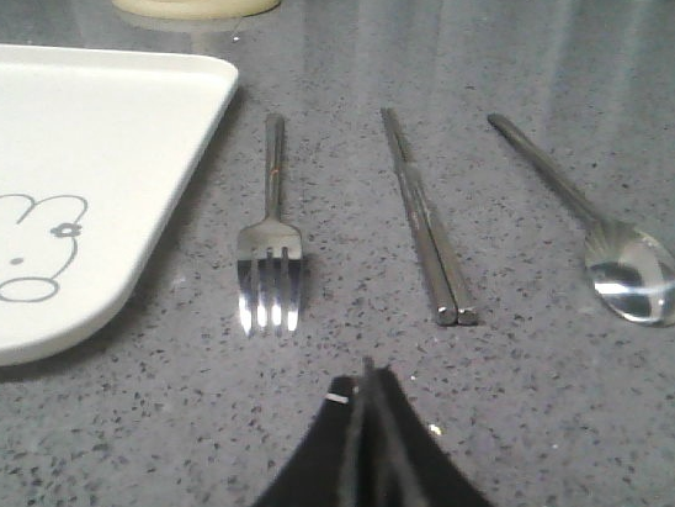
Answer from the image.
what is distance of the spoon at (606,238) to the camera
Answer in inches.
9.9 in.
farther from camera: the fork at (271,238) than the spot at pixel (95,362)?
Yes.
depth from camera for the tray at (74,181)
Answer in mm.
281 mm.
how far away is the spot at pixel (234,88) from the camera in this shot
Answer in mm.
361 mm.
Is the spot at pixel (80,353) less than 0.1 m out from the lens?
No.
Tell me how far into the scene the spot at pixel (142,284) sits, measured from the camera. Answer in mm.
223 mm.
